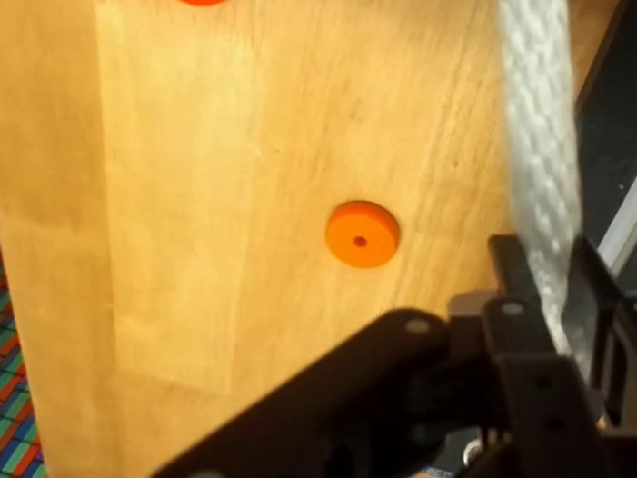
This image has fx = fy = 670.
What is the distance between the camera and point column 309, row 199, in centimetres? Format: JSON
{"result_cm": 34.1}
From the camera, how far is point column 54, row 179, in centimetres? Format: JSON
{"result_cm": 37.9}
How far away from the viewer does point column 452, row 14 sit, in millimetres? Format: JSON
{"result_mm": 259}
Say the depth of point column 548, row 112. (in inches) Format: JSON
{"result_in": 5.4}
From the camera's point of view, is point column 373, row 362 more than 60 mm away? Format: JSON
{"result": true}
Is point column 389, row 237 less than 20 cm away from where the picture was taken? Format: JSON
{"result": false}
